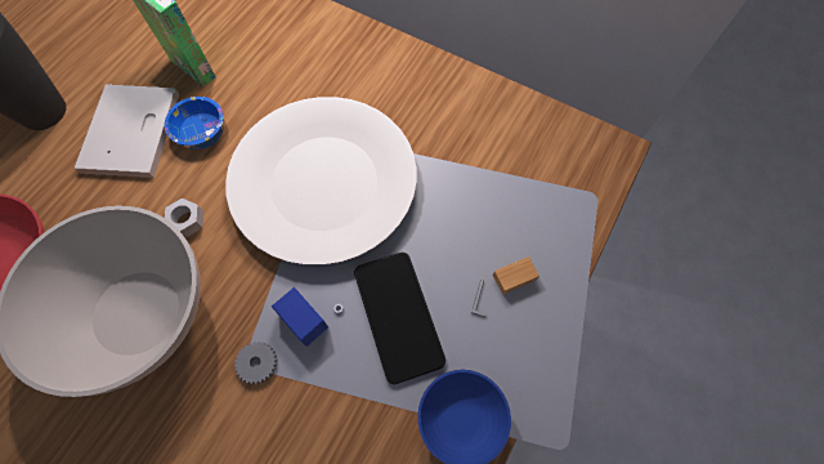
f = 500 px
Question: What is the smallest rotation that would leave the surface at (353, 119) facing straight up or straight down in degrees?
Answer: 25°

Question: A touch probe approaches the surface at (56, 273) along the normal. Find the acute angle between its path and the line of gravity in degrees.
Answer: 60°

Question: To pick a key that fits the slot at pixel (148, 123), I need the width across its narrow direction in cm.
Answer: 1.5 cm

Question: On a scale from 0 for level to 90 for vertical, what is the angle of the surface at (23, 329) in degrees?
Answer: 68°

